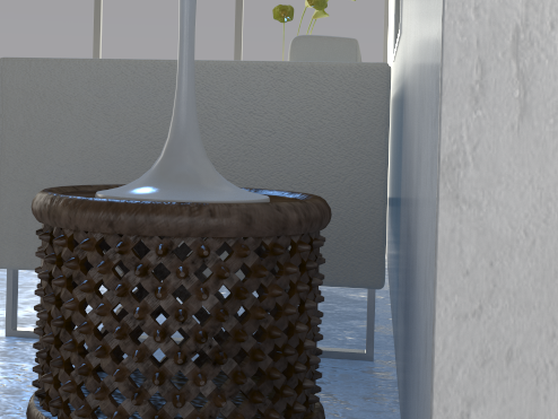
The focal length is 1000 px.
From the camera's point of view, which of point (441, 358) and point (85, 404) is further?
point (85, 404)

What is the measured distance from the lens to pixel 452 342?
866 mm

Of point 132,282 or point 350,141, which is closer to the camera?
point 132,282

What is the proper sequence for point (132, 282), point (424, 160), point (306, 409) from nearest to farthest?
point (424, 160) → point (132, 282) → point (306, 409)

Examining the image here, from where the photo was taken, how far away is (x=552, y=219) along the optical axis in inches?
33.5

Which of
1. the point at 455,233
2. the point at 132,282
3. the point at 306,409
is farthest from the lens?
the point at 306,409

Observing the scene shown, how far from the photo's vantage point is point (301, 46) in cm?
204

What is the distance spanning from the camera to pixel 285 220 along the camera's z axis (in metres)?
1.36

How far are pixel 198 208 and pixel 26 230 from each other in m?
0.84

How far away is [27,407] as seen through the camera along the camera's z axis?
58.6 inches

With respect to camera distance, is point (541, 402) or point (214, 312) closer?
point (541, 402)

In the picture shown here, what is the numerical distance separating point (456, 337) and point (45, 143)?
1331mm

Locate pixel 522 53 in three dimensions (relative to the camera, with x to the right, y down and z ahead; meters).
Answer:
(0.20, -0.13, 0.84)

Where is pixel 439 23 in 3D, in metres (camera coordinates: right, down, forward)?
(0.14, -0.16, 0.87)

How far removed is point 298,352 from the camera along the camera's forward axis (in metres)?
1.45

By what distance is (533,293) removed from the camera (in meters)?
0.86

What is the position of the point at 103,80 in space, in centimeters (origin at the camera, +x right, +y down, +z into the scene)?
(-36, -26, 200)

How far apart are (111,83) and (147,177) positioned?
571mm

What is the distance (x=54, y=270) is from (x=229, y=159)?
25.5 inches

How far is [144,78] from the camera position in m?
1.99

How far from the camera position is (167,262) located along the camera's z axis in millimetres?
1320

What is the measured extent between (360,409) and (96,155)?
0.74 meters

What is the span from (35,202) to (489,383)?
0.78m
